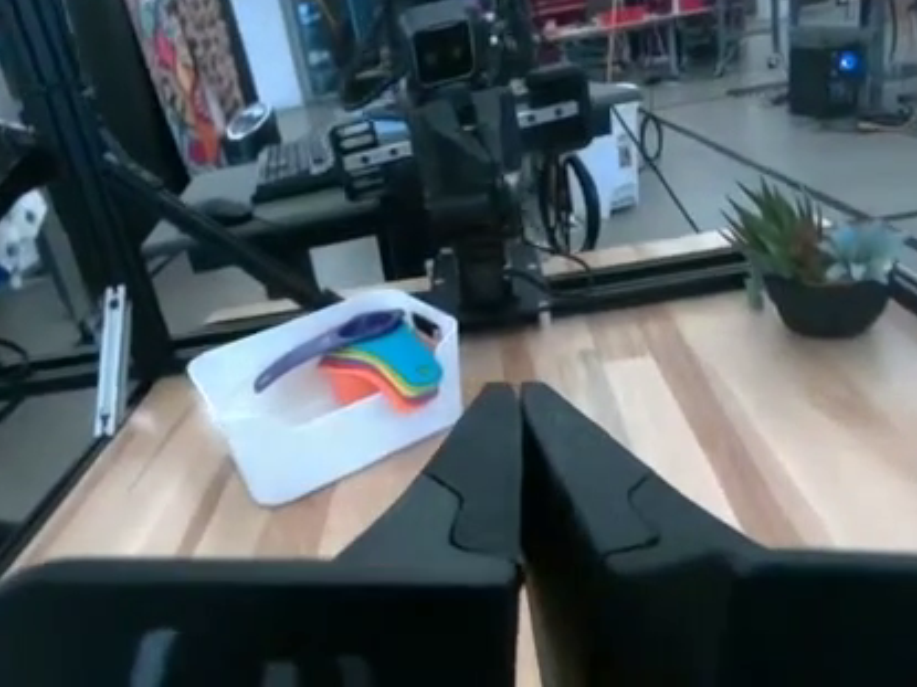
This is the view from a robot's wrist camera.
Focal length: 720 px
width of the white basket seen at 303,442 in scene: 18 cm.
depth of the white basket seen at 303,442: 51 cm.
